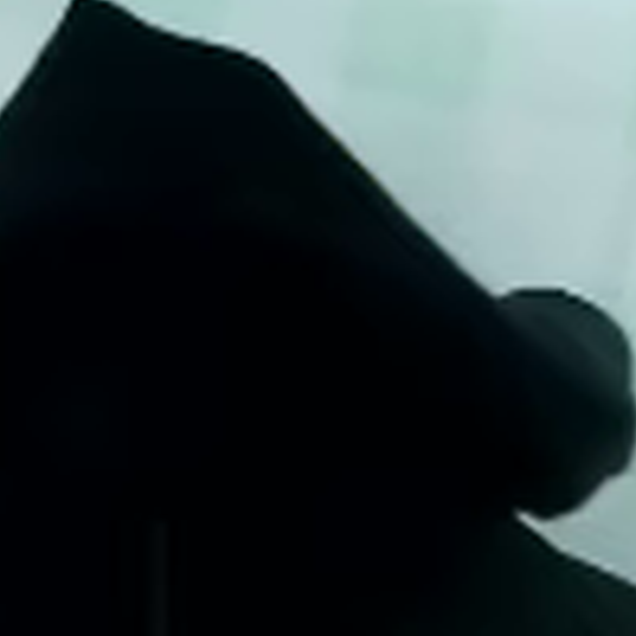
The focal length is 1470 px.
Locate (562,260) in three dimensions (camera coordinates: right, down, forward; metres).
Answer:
(0.062, -0.015, 0.392)

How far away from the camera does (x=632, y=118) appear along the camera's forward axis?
0.387 metres

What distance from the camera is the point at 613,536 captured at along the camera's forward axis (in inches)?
15.26

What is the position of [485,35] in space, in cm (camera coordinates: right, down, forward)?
(4.4, -7.5, 39.7)

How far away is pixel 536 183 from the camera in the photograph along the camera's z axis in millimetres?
393

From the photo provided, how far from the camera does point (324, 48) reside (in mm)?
408

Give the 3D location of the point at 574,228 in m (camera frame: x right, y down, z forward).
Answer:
(0.066, -0.024, 0.394)

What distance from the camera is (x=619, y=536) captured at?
0.388 metres

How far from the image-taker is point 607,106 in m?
0.389

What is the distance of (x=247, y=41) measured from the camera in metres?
0.410

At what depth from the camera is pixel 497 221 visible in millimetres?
395

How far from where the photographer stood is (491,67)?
397mm
